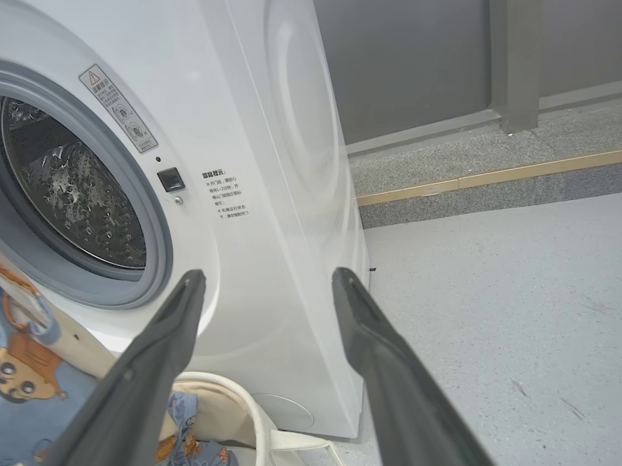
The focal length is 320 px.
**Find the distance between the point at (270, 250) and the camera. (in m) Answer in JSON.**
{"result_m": 0.305}

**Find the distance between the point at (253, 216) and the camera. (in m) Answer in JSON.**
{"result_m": 0.286}

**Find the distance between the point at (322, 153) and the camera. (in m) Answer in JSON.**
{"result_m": 0.475}

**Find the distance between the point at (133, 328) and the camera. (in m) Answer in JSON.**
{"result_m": 0.469}

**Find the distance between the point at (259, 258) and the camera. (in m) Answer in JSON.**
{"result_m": 0.313}

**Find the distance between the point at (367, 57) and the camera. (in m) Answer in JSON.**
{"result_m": 1.069}

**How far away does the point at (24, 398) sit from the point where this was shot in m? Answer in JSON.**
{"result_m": 0.176}

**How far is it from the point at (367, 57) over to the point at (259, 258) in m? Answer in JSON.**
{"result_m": 0.992}

